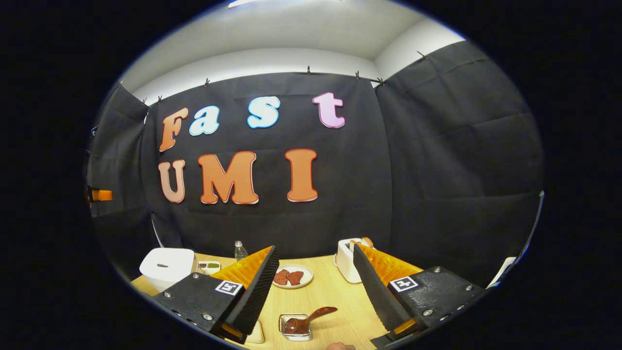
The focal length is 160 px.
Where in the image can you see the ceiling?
(301, 34)

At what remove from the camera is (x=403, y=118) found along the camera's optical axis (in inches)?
29.70

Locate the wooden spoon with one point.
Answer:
(311,318)

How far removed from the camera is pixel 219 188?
714 mm

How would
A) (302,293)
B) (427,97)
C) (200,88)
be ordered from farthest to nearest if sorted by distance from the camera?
(200,88) > (427,97) > (302,293)

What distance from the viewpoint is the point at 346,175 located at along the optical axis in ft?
2.675

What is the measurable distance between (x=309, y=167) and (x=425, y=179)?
60.3 cm

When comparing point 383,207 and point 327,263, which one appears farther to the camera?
point 383,207

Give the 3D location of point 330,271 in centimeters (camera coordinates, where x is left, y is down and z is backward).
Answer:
(-7.9, 47.8, -57.9)

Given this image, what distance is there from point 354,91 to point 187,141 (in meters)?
1.118

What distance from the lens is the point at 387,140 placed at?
2.802ft

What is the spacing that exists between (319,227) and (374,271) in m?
0.737

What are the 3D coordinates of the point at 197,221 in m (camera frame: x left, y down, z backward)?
(0.680, 0.291, -0.698)

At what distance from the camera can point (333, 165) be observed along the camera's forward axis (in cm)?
80.7

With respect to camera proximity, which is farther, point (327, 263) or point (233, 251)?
point (233, 251)

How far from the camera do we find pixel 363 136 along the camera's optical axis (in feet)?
2.719

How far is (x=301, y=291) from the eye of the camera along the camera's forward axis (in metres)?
0.442

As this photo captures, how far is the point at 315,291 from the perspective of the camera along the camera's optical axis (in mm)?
440

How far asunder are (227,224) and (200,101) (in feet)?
2.968
